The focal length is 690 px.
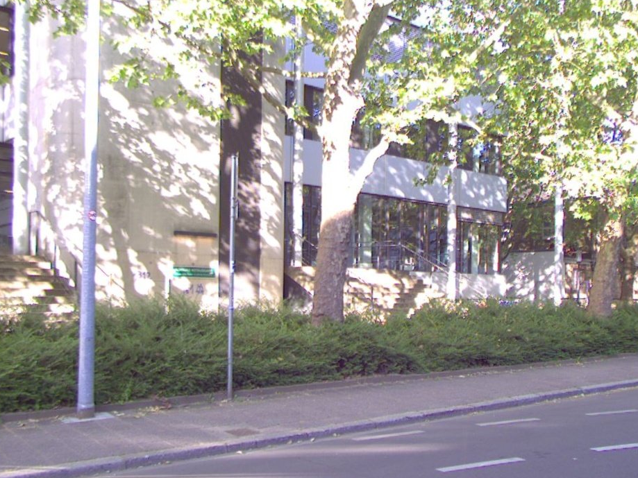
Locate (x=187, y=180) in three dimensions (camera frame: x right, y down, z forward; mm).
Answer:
(-3415, -1468, 18140)

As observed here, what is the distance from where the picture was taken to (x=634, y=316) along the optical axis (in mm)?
17327

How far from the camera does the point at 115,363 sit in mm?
8906

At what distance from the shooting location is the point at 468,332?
13.2 meters

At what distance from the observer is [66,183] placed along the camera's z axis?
54.8 feet

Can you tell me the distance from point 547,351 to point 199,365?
8.25 m

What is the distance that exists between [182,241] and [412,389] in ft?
30.7

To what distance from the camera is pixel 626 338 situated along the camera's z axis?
16.3 m

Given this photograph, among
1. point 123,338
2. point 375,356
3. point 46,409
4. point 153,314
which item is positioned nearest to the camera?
point 46,409

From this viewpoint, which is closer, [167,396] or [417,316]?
[167,396]

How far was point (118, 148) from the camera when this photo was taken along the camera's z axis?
17.0m

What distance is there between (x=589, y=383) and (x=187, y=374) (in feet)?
22.8

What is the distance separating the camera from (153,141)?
17.6 meters

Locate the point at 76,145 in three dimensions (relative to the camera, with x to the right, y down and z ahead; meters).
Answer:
(-5.81, -2.15, 16.77)

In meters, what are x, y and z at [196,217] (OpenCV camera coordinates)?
(-3.23, -0.52, 18.22)

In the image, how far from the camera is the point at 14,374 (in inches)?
312

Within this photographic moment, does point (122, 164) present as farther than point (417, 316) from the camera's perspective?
Yes

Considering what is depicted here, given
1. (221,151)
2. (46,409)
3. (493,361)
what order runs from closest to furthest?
(46,409) → (493,361) → (221,151)

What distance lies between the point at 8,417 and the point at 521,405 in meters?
6.85

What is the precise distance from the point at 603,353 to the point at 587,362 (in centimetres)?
139

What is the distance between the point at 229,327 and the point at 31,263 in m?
7.43

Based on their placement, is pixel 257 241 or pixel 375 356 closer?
pixel 375 356

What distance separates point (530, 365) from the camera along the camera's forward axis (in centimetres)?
1375
